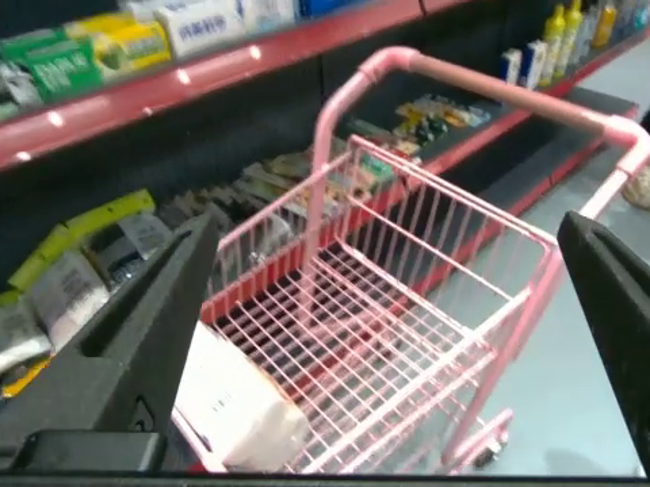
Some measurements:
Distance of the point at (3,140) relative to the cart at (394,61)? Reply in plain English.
The distance is about 21.4 inches.
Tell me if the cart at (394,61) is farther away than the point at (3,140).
yes
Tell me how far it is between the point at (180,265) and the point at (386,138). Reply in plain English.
Looks like 43.5 inches.
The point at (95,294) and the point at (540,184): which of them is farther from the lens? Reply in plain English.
The point at (540,184) is the farther one.
